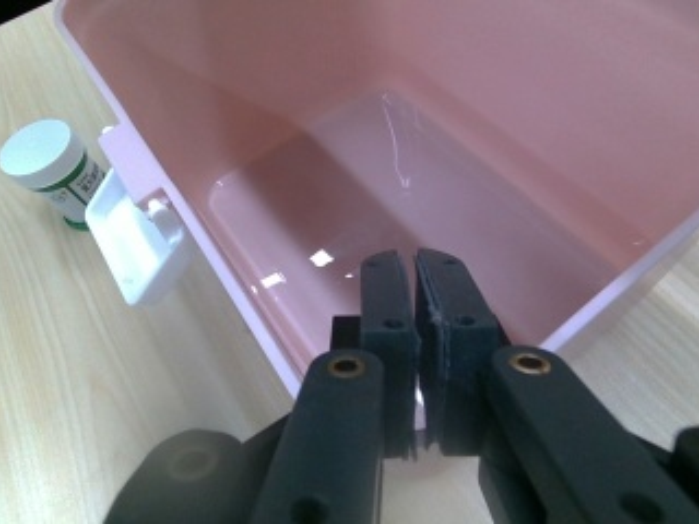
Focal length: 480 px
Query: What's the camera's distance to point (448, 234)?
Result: 9.8 inches.
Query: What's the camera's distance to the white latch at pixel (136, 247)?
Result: 6.2 inches.
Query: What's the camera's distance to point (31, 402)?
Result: 9.6 inches.
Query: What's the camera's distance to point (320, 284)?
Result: 9.7 inches.
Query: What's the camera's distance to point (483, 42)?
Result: 9.1 inches.
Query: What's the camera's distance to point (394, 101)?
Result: 11.8 inches.
